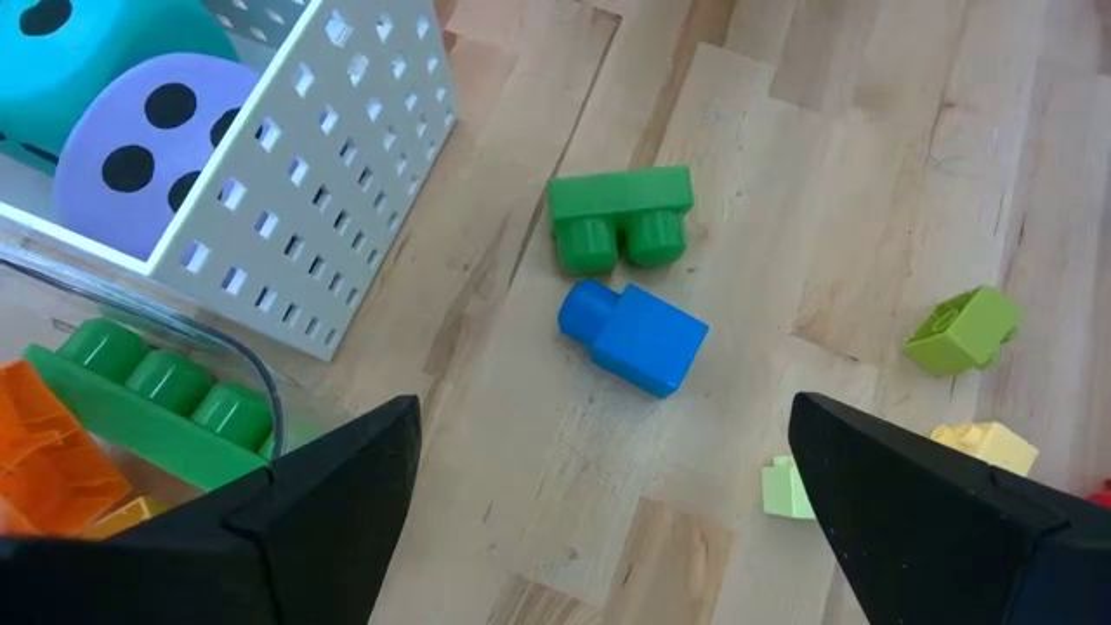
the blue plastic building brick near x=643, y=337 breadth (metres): 0.04
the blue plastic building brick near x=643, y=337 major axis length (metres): 0.06
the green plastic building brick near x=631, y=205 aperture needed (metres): 0.06
